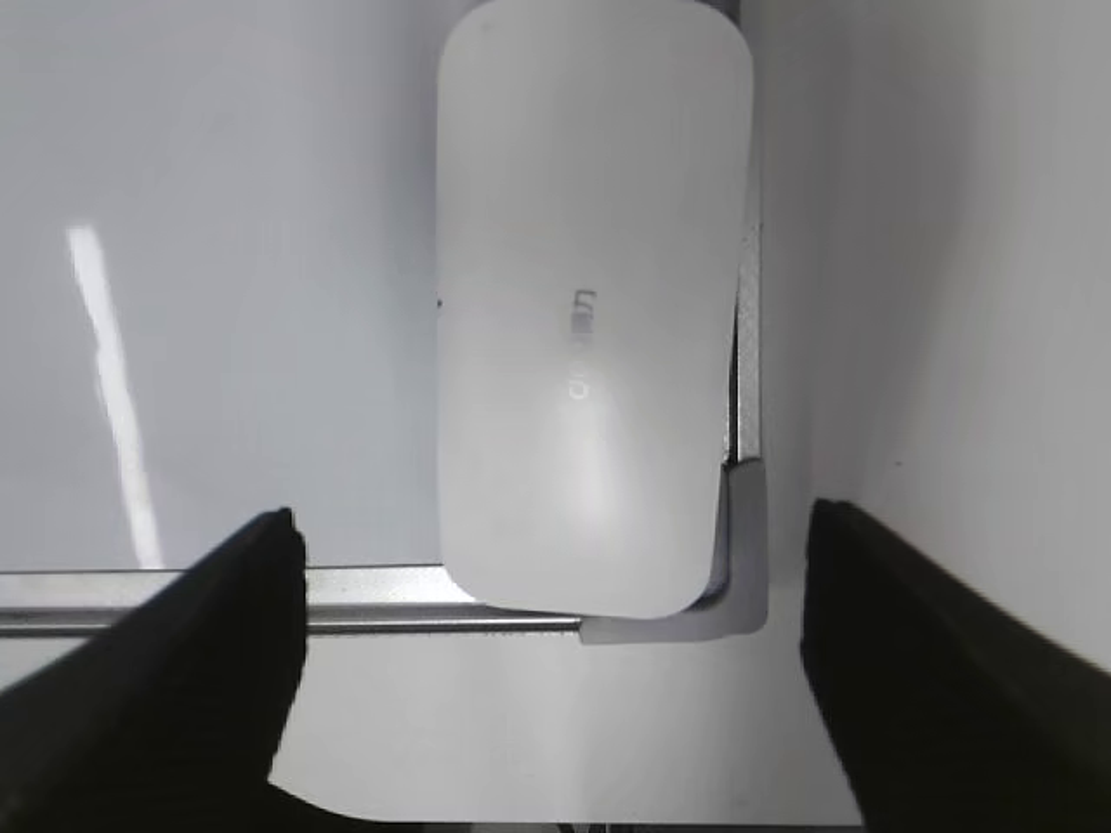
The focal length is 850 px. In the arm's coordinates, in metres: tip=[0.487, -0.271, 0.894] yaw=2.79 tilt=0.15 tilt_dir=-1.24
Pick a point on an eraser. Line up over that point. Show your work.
Eraser: at (591, 294)
Spot straight below the gripper: (574, 412)
Offset right in the image ≈ 0.003 m
Offset up in the image ≈ 0.026 m
Image right, in the arm's axes = (cos(yaw), sin(yaw)) = (cos(2.79), sin(2.79)) = (-0.939, 0.344)
Image up, in the arm's axes = (-sin(yaw), cos(yaw)) = (-0.344, -0.939)
Move = offset right × image right + offset up × image up = 0.003 × (-0.939, 0.344) + 0.026 × (-0.344, -0.939) = (-0.012, -0.023) m
New position = tip + move = (0.487, -0.271) + (-0.012, -0.023) = (0.475, -0.294) m
Distance to move = √((-0.012)² + (-0.023)²) = 0.026 m
Lined up to begin with (within 0.02 m)? 0.026 ≥ 0.02, so no
